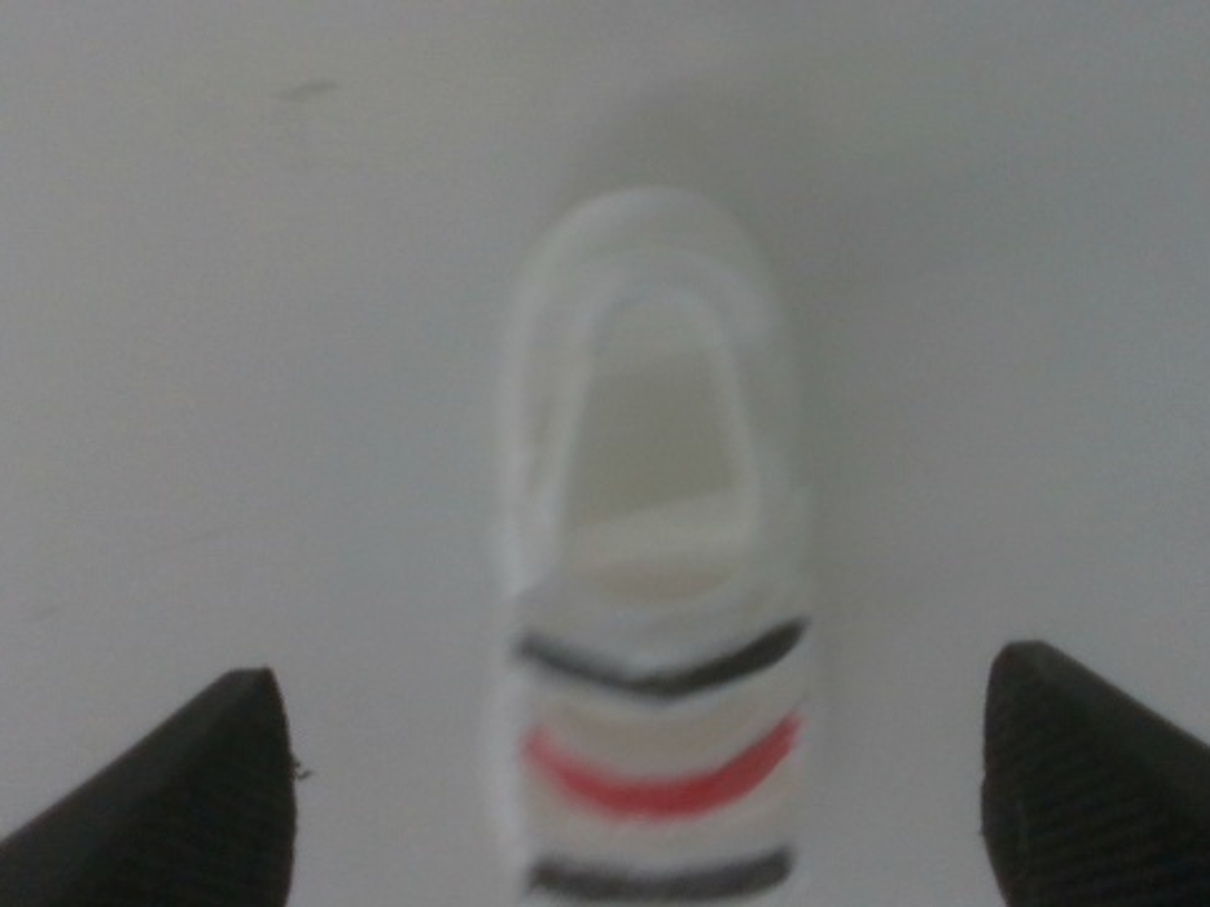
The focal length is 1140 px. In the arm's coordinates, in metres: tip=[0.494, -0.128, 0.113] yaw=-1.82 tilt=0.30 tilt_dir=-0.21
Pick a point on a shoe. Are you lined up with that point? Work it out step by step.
Shoe: pixel (651, 515)
Spot straight below the gripper: (647, 582)
Error right in the image: about 0.001 m
Error up in the image: about 0.013 m
Image right, in the arm's axes = (cos(yaw), sin(yaw)) = (cos(-1.82), sin(-1.82)) = (-0.247, -0.969)
Image up, in the arm's axes = (-sin(yaw), cos(yaw)) = (0.969, -0.247)
Move = error right * image right + error up * image up = 0.001 * (-0.247, -0.969) + 0.013 * (0.969, -0.247) = (0.012, -0.004) m
Goal = tip + move = (0.494, -0.128) + (0.012, -0.004) = (0.506, -0.132) m
Distance to move = sqrt(0.012^2 + (-0.004)^2) = 0.013 m
Lined up (within 0.02 m)? 0.013 < 0.02, so yes
